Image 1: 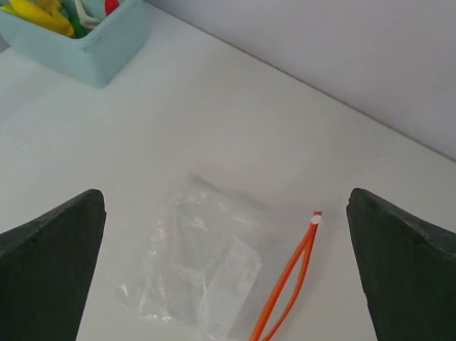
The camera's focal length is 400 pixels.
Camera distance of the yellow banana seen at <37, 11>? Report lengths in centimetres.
Roughly 74.8 cm
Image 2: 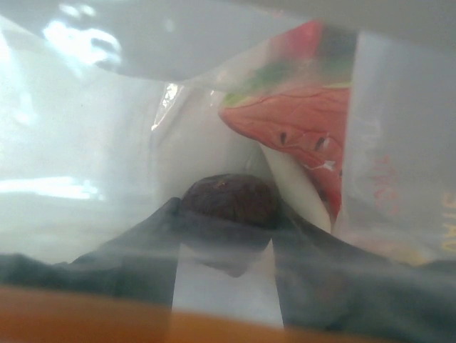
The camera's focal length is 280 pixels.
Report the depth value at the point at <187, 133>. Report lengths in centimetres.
Roughly 14.9 cm
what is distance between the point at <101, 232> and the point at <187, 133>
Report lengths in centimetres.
Roughly 6.7 cm
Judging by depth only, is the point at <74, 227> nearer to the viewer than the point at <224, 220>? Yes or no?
No
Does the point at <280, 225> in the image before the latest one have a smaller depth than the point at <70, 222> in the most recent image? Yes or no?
No
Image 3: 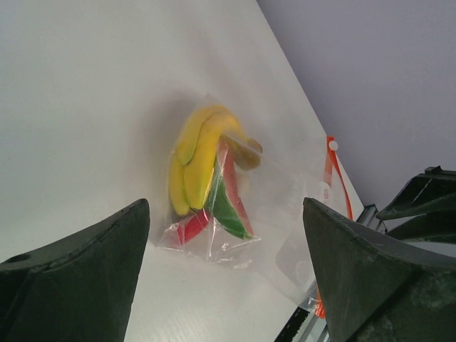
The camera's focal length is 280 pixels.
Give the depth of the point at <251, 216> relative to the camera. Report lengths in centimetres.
Roughly 35.8 cm
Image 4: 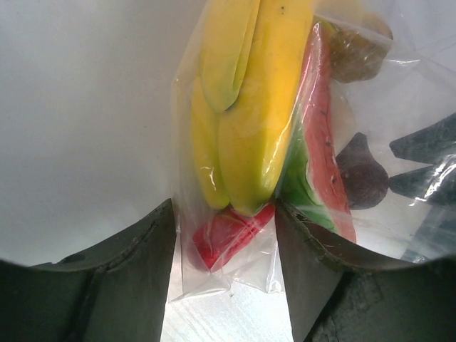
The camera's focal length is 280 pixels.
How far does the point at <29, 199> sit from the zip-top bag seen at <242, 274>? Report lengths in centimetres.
Roughly 13.3 cm
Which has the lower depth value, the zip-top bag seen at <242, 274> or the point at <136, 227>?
The point at <136, 227>
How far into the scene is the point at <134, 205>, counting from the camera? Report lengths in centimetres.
Roughly 15.3 cm
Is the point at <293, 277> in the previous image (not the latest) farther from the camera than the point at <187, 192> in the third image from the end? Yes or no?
Yes
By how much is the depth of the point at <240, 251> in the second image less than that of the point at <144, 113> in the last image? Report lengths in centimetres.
3.4 cm
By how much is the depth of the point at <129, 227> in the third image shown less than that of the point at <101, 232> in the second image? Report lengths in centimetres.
2.4 cm
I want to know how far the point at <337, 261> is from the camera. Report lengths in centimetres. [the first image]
Roughly 62.7 cm
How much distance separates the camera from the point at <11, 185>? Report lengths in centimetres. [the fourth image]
Roughly 12.3 cm
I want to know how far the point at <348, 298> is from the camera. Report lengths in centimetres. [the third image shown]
Roughly 9.3 cm
